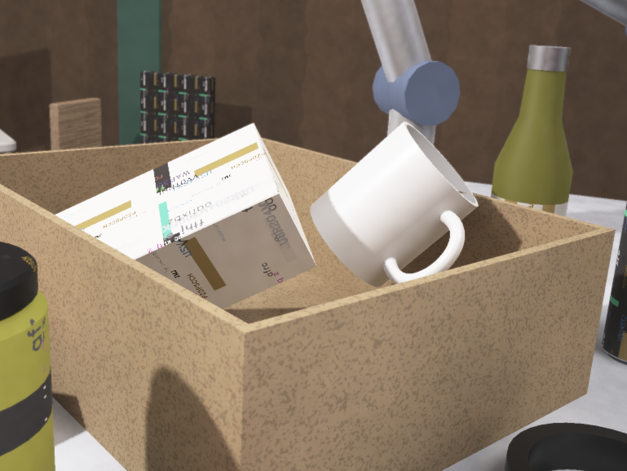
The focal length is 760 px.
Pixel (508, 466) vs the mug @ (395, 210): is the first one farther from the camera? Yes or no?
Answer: no
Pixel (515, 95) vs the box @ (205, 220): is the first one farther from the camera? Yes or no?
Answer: yes
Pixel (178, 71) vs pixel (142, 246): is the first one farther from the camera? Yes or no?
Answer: yes
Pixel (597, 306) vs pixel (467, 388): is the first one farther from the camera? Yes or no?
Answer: yes
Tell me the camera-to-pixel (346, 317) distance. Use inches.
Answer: Somewhere near 13.6 in.
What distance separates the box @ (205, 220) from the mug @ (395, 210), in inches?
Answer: It comes to 5.3 in.
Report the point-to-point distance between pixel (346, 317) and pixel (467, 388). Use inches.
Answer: Best guess: 4.7 in.
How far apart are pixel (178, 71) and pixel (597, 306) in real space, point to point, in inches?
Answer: Just about 101.0 in.
